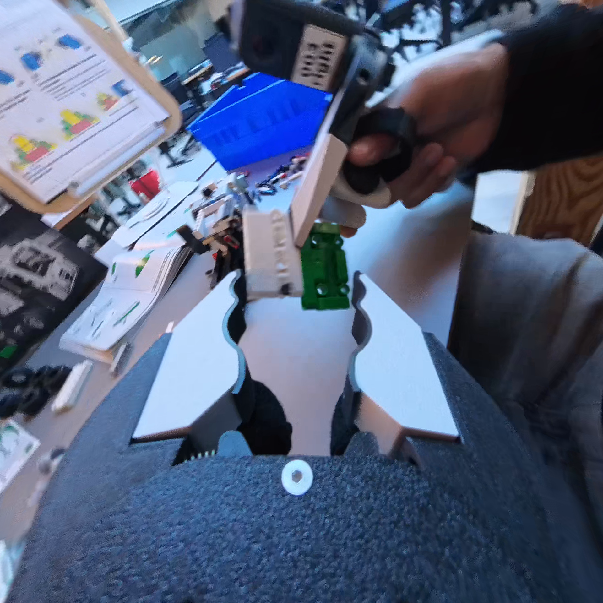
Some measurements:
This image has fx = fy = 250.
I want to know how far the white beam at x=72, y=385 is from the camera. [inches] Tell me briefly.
The distance between the lens and the white beam at x=72, y=385 is 12 inches.

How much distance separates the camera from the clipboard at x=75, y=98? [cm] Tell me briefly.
Seen from the camera, the clipboard at x=75, y=98 lies at a depth of 45 centimeters.

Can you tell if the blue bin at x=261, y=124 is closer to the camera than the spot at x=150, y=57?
Yes

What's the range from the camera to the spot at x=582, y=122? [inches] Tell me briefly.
From where the picture was taken, the spot at x=582, y=122 is about 7 inches away.

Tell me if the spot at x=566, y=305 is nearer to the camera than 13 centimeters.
No

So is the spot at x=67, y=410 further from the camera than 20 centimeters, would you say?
Yes

